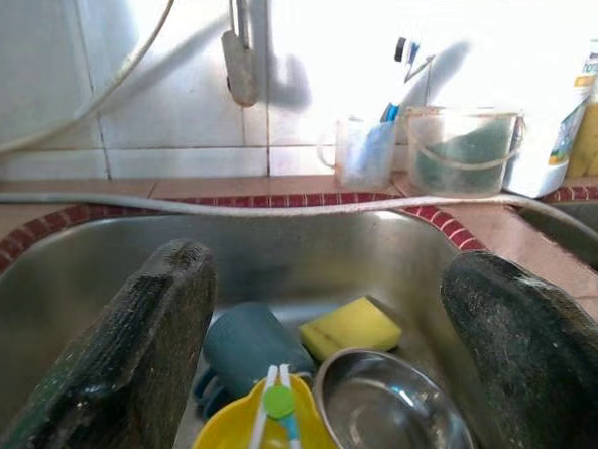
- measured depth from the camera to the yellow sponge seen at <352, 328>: 44.5cm.
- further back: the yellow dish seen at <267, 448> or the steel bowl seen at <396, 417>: The steel bowl.
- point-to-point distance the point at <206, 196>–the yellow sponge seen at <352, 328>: 21.6cm.
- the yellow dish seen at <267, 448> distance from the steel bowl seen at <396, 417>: 14.8cm.
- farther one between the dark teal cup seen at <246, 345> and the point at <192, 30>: The point at <192, 30>.
